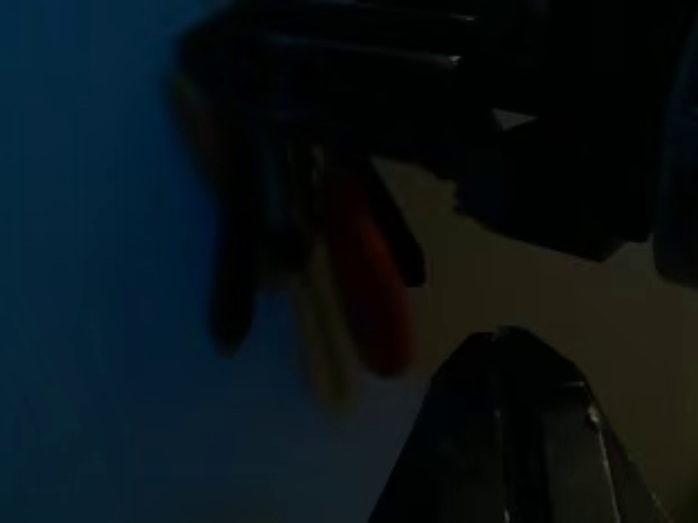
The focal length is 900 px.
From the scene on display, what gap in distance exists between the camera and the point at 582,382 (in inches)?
3.42

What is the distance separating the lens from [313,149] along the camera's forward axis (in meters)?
0.197

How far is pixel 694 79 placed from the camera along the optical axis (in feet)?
0.409

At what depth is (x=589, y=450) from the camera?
0.078 metres
